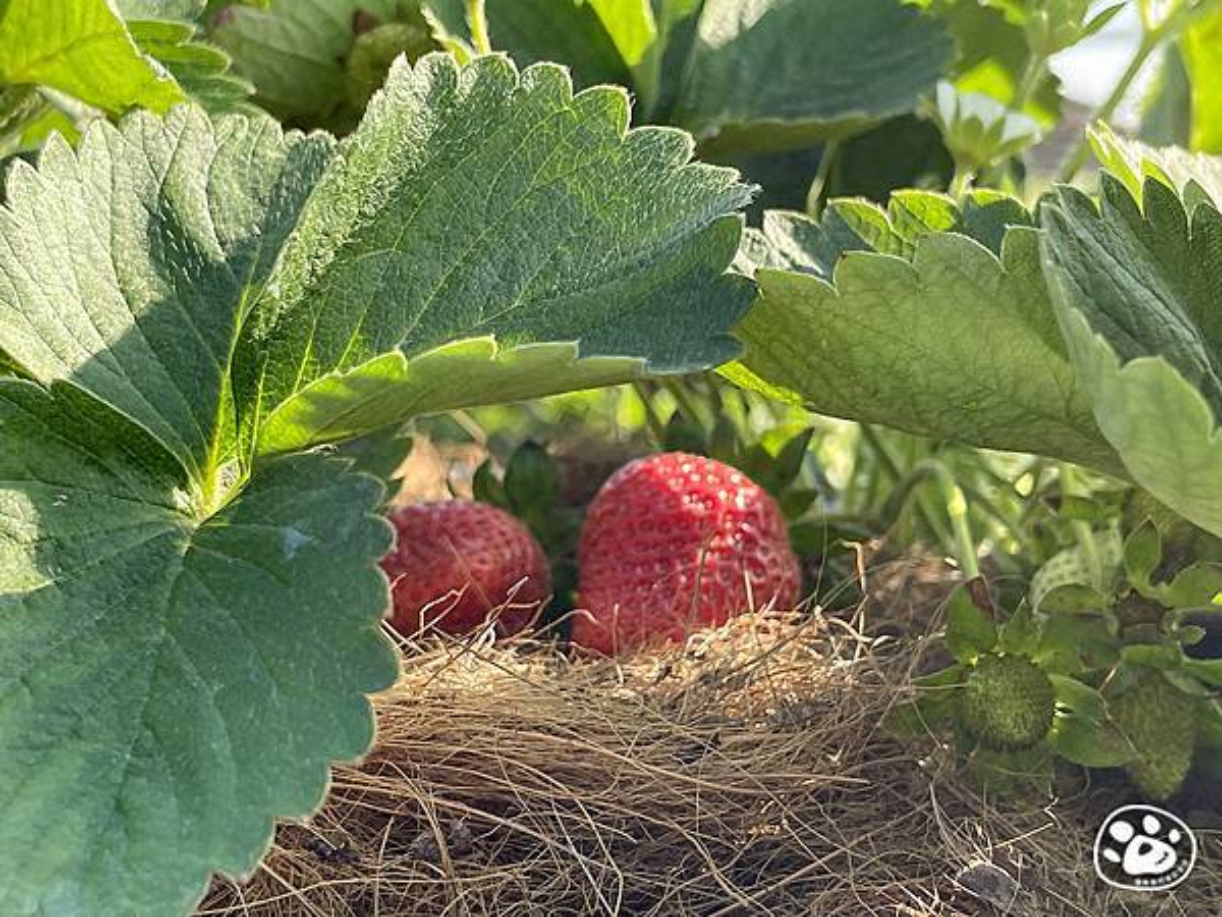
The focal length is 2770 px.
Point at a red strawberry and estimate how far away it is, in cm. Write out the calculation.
Pixel: (679, 553)
Edge pixels: (579, 589), (781, 514)
Apparent span = √((781 - 579)² + (589 - 514)²) = 215 px
Actual span ≈ 3.5 cm
Distance from the camera = focal length · actual span / apparent span = 2770 · 3.5 / 215 = 45.1 cm
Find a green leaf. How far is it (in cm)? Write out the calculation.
Pixel: (491, 255)
Edge pixels: (251, 329), (736, 182)
Apparent span = √((736 - 251)² + (329 - 182)²) = 507 px
Actual span ≈ 7.2 cm
Distance from the camera = focal length · actual span / apparent span = 2770 · 7.2 / 507 = 39.3 cm
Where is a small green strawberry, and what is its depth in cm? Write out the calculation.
Pixel: (1157, 734)
Edge pixels: (1147, 677), (1165, 797)
Apparent span = √((1165 - 1147)² + (797 - 677)²) = 121 px
Actual span ≈ 1.8 cm
Distance from the camera = focal length · actual span / apparent span = 2770 · 1.8 / 121 = 41.2 cm
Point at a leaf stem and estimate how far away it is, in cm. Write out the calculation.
Pixel: (1127, 82)
Edge pixels: (1062, 180), (1180, 9)
Apparent span = √((1180 - 1062)² + (180 - 9)²) = 208 px
Actual span ≈ 3.5 cm
Distance from the camera = focal length · actual span / apparent span = 2770 · 3.5 / 208 = 46.6 cm
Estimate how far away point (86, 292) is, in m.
0.38
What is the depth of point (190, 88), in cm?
43.0
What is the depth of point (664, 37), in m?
0.47
